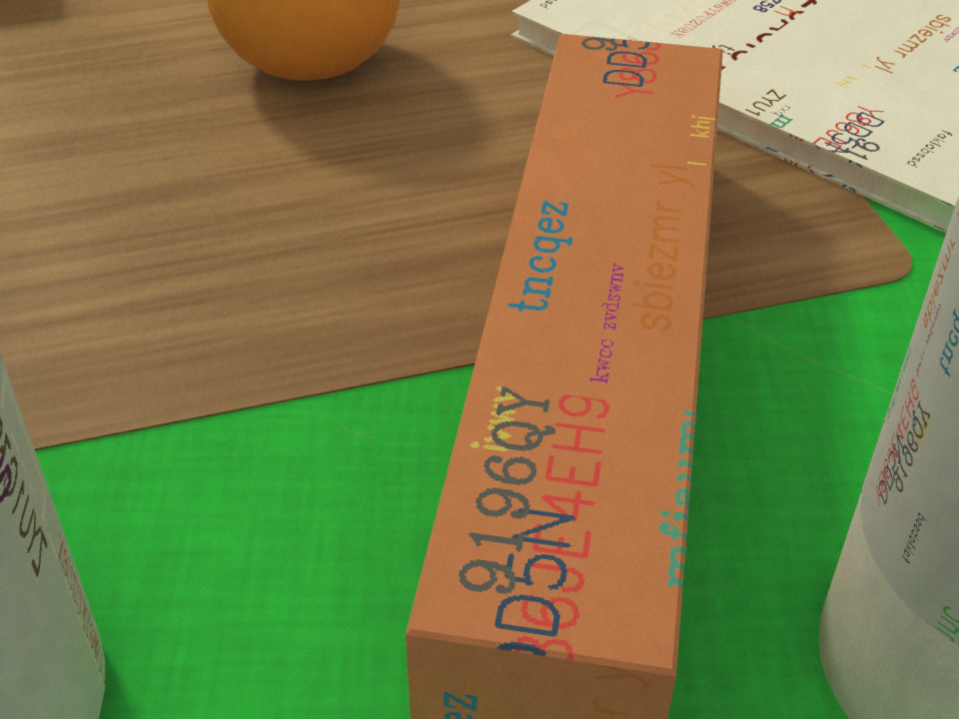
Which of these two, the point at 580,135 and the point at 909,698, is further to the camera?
the point at 580,135

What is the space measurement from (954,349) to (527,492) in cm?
8.1

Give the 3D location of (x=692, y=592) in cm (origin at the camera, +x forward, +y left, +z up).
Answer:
(26.4, -4.4, -4.8)

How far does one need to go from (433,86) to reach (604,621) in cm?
23.2

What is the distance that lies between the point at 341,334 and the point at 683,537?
123mm

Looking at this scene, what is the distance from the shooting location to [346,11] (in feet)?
1.217

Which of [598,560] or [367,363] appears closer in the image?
[598,560]

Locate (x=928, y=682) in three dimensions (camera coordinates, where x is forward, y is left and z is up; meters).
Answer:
(0.219, -0.077, -0.055)

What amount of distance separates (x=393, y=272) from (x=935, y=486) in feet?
0.567

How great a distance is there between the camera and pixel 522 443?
0.241 m

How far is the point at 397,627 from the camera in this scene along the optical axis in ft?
0.846

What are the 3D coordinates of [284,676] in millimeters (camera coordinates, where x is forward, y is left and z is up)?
(250, 38, -62)

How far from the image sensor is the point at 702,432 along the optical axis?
0.297 m

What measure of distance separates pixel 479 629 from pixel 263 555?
0.075 metres

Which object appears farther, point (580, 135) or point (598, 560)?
point (580, 135)

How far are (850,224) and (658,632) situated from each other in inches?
7.05

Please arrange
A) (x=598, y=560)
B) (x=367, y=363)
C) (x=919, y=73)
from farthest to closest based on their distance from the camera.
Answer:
(x=919, y=73), (x=367, y=363), (x=598, y=560)

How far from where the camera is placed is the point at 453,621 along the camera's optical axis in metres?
0.212

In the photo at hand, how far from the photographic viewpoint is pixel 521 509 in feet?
0.754

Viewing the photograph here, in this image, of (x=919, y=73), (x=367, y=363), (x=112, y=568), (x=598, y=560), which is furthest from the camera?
(x=919, y=73)

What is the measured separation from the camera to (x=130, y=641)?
0.255 metres

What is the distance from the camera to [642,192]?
0.298 meters

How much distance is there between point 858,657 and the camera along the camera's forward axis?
0.234 meters
